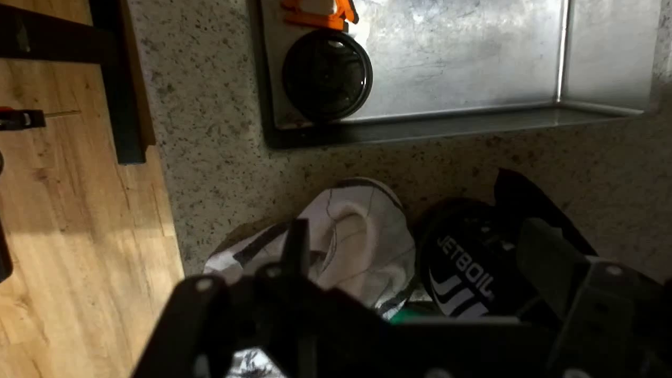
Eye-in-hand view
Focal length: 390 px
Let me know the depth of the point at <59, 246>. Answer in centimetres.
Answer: From the viewpoint of this photo, the point at <59, 246> is 124.6 cm away.
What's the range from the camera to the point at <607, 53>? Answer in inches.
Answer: The camera sees the point at <607, 53> at a depth of 17.3 in.
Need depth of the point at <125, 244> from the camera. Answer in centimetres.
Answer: Along the camera's viewing axis, the point at <125, 244> is 127.5 cm out.
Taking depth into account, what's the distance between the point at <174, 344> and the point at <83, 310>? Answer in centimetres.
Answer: The straight-line distance between the point at <174, 344> and the point at <83, 310> is 152.8 cm.
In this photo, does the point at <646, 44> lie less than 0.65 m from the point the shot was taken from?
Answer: yes
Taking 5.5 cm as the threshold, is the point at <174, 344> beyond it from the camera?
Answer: yes
